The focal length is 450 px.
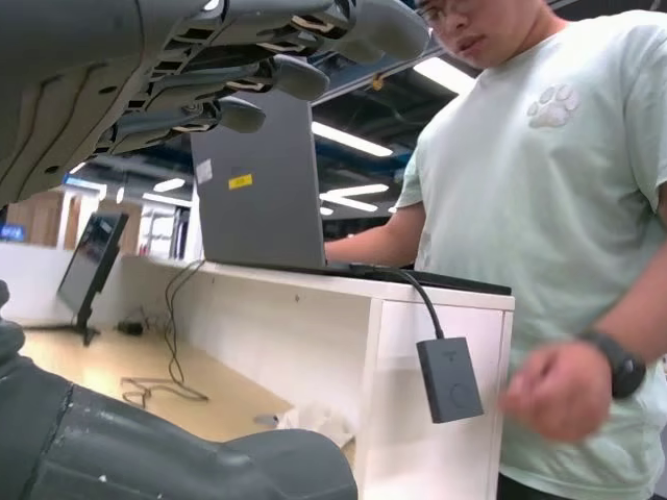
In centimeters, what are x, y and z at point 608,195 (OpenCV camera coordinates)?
(34.9, -7.0, 58.6)

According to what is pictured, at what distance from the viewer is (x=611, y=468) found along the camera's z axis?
0.58 metres

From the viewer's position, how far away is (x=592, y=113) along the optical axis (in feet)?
1.94

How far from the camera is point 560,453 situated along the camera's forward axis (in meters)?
0.59

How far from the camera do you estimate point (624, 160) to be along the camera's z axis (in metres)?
0.58

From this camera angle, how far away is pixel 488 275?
0.68 m

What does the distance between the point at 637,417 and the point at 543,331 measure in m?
0.15

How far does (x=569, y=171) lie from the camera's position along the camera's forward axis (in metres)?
0.60

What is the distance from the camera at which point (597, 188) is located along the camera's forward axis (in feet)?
1.93

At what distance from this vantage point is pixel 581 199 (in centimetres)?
60.1

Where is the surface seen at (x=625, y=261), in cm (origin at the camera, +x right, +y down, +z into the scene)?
(36.9, 1.5, 58.3)

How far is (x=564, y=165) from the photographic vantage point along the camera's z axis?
0.61 meters

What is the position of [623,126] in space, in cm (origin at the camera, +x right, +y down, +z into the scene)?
(36.2, -15.4, 57.6)
